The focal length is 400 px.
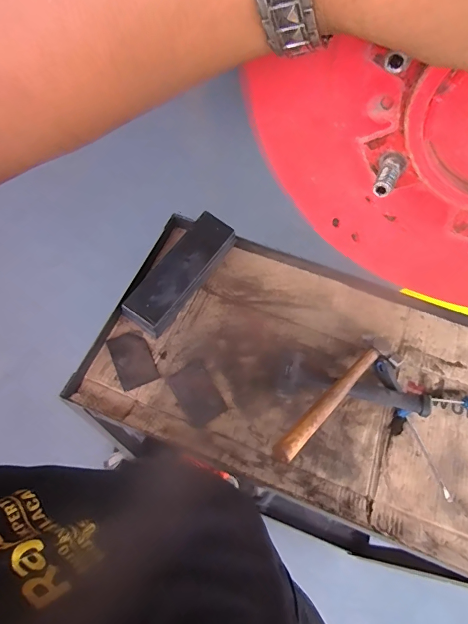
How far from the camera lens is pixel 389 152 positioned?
0.238m

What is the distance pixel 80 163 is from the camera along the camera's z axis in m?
0.668

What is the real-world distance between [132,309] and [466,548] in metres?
0.695

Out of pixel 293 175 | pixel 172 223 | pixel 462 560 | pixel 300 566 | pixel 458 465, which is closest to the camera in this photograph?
pixel 293 175

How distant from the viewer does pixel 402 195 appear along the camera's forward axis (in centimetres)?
25.9

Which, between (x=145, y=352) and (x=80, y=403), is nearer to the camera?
(x=80, y=403)

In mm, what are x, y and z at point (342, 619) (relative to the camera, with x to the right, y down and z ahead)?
(327, 930, 1206)

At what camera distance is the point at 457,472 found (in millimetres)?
695

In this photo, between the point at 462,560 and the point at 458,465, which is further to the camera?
the point at 458,465

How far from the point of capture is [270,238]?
3.308 ft

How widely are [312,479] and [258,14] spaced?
0.682m

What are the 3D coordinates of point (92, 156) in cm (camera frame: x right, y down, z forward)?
(-24.0, -26.3, 67.7)

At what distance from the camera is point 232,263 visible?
87.5 cm

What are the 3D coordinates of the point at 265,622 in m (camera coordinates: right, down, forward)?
(0.022, 0.219, 0.280)

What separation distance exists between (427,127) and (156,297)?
2.049 feet

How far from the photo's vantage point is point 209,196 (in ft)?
2.956

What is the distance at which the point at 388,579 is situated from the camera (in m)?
1.255

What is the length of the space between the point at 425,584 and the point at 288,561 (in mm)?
447

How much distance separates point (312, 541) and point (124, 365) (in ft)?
3.064

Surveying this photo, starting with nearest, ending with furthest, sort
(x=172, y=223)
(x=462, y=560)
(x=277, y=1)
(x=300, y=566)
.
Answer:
(x=277, y=1)
(x=462, y=560)
(x=172, y=223)
(x=300, y=566)

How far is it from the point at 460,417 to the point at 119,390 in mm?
637

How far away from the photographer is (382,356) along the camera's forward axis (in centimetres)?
77.0
